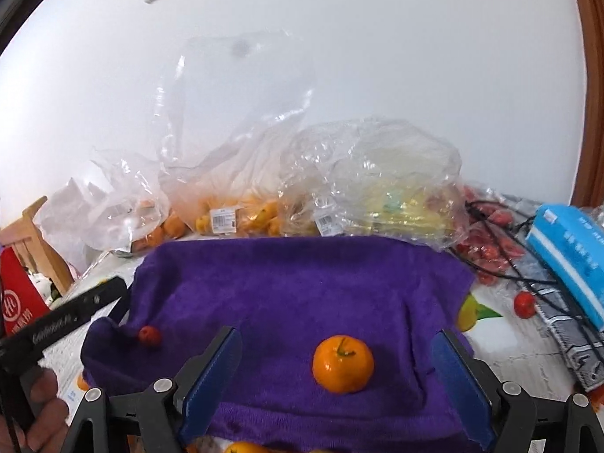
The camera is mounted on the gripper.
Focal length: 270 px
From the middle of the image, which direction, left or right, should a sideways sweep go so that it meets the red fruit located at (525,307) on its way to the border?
right

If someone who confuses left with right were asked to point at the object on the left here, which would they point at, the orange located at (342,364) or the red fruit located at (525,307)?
the red fruit

